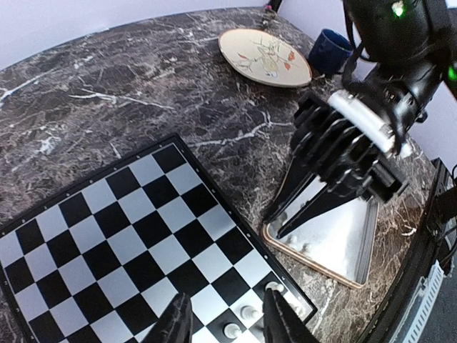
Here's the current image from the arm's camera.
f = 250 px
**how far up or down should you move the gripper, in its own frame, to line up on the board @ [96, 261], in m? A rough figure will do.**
0.08 m down

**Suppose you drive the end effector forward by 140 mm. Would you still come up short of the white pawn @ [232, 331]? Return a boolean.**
False

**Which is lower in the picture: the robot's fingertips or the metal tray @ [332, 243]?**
The robot's fingertips

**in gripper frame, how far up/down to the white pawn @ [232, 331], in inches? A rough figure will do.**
5 in down

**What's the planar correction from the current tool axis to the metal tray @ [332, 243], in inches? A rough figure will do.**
6 in to the right, 5 in down

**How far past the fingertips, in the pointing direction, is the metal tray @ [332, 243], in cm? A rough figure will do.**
18 cm

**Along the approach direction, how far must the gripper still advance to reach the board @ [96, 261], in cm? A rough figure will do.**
10 cm

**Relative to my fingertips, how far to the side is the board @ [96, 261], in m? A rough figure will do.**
0.13 m to the left

